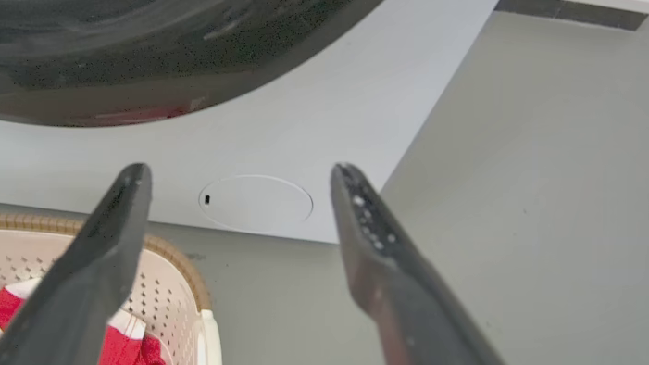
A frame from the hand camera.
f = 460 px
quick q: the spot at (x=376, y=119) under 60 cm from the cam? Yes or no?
Yes
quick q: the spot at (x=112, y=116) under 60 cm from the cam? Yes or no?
Yes
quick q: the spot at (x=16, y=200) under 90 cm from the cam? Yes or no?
Yes
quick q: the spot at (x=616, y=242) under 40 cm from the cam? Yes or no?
No
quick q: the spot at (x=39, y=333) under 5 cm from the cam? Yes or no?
No
